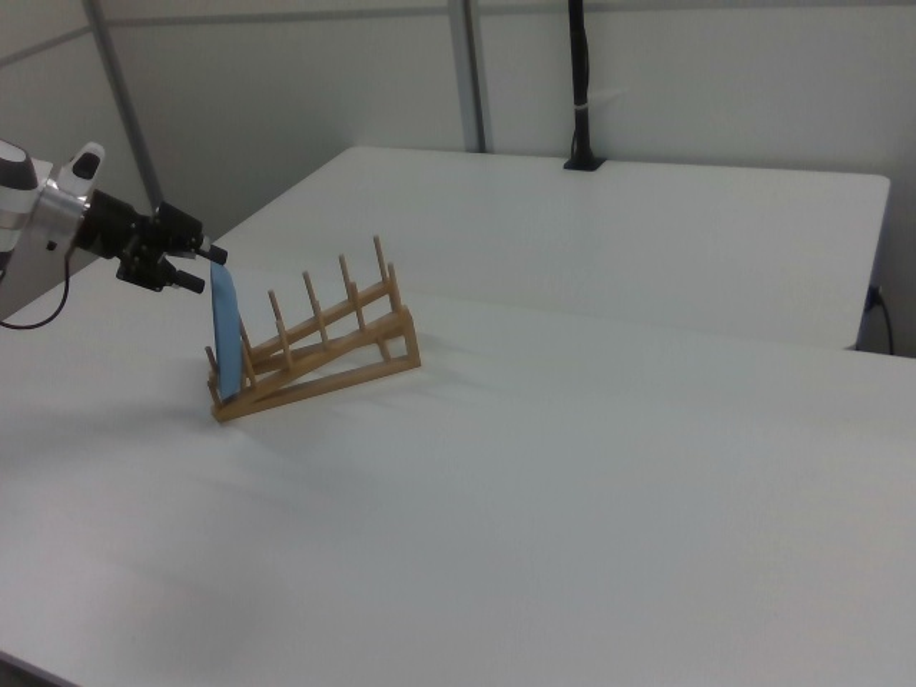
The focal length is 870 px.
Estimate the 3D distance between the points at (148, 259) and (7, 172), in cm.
22.7
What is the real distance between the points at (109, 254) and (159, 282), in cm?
9.6
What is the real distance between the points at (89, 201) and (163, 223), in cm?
9.0
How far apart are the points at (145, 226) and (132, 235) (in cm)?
2.3
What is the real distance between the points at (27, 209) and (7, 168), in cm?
5.1
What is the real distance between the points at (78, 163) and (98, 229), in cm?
7.9
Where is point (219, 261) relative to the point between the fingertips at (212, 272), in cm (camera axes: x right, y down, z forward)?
1.8, -1.2, -3.2
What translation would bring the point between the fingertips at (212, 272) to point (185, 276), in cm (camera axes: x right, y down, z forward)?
-3.9, 0.5, 0.8
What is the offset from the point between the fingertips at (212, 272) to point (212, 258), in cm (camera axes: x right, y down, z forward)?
1.0, -1.5, -3.7
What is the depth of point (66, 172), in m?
1.020
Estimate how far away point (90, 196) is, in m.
1.055
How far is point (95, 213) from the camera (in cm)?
104.2
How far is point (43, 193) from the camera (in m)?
1.007
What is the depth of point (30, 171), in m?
0.945
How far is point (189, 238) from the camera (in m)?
1.085
